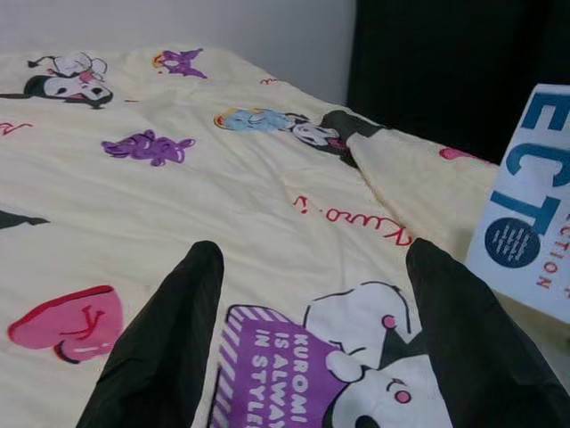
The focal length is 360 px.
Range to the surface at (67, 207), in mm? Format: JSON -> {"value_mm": 363}
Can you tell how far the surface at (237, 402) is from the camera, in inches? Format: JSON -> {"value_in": 8.6}
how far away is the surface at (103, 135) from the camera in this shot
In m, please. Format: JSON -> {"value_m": 0.485}
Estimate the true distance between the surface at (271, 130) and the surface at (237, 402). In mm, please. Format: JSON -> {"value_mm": 410}
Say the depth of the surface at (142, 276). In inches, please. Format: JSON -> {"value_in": 11.5}
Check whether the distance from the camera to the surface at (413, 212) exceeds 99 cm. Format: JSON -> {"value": false}
